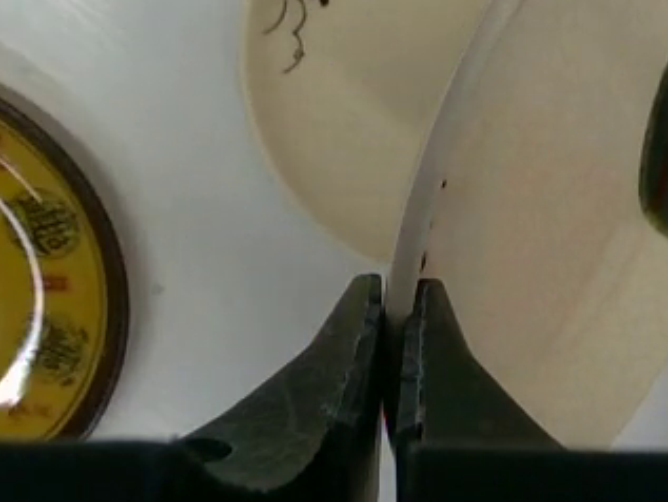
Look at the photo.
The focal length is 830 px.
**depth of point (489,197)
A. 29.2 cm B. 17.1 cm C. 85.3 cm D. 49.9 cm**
B

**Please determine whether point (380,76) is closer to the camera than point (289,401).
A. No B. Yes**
A

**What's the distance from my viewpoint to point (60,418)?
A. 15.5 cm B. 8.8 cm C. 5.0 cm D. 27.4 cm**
D

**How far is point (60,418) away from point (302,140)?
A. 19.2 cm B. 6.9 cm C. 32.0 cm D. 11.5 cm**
D

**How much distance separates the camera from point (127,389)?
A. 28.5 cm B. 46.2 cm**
A

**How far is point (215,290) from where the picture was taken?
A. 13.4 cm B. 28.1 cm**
B

